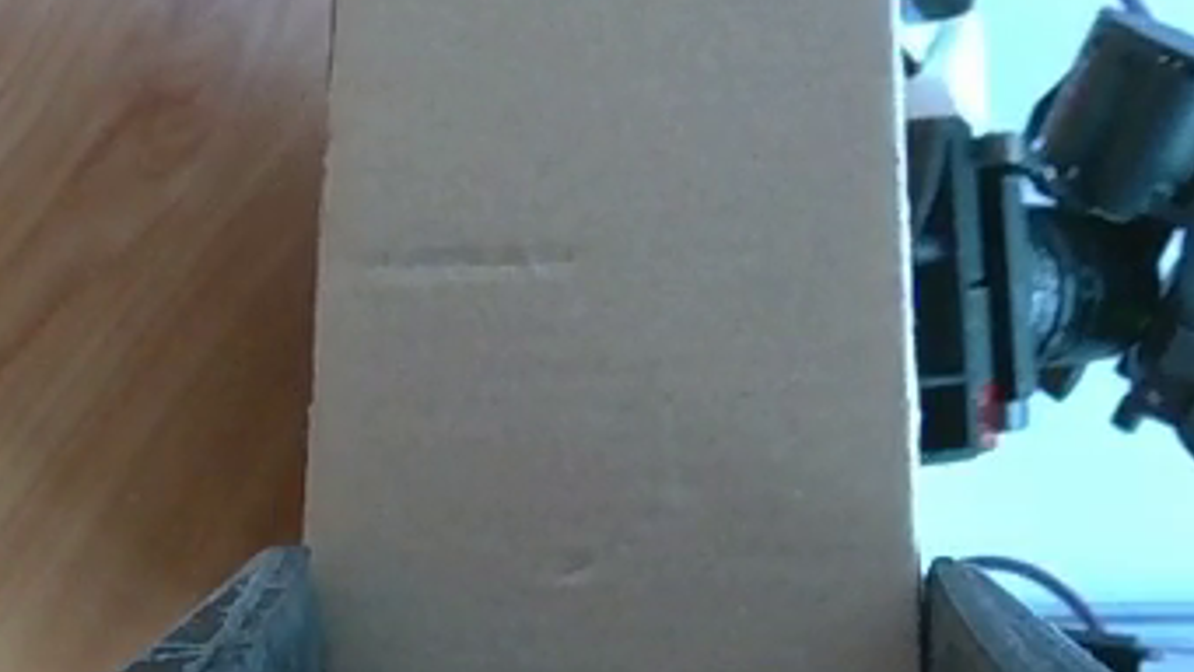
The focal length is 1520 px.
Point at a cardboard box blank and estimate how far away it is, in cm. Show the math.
Pixel: (607, 505)
Edge pixels: (320, 294), (901, 294)
Apparent size = 901 − 320 = 581 px
Physical size ≈ 5.4 cm
Depth = focal length × physical size ÷ apparent size = 1520 × 5.4 ÷ 581 = 14.1 cm
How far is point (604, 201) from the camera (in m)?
0.140
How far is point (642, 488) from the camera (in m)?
0.134
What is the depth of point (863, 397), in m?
0.137
